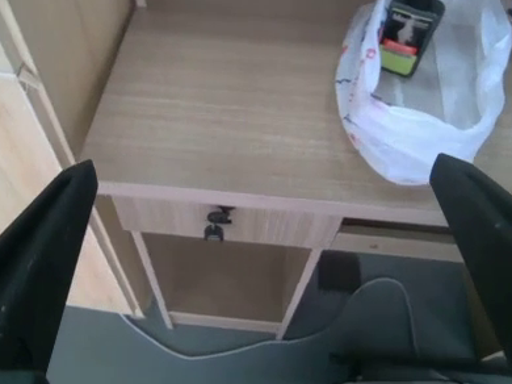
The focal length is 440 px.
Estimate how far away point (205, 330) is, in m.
1.126
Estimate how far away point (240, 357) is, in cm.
109.1
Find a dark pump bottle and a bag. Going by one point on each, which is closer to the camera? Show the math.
Dark pump bottle: at (415, 9), depth ~ 52.7 cm
Bag: at (415, 117), depth ~ 43.2 cm
Comparison: 43.2 < 52.7
Closer: bag
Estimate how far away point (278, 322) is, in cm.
100.7
